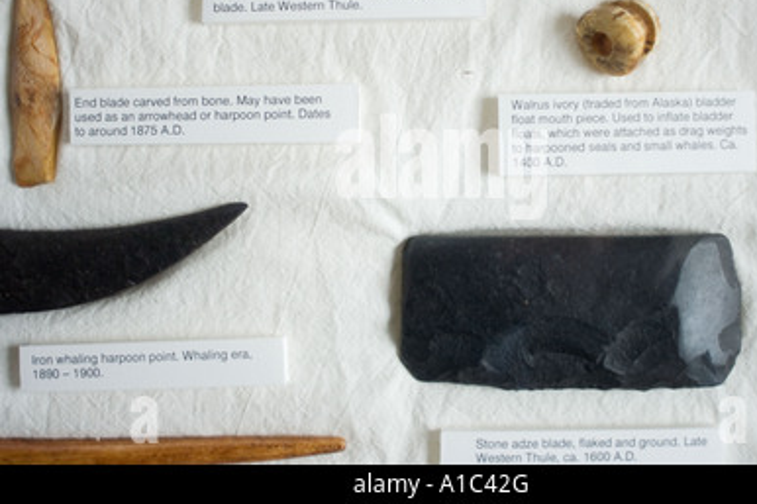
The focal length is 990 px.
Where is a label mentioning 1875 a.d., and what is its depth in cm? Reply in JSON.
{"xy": [212, 114], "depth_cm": 29.8}
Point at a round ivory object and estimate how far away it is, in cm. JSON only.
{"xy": [618, 36], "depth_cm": 28.6}
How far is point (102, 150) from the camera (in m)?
0.301
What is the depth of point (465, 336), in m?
0.294
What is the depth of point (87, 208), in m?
0.301
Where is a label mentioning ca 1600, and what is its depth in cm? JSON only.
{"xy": [585, 448], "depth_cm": 29.7}
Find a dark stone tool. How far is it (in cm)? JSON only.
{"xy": [569, 310], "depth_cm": 29.2}
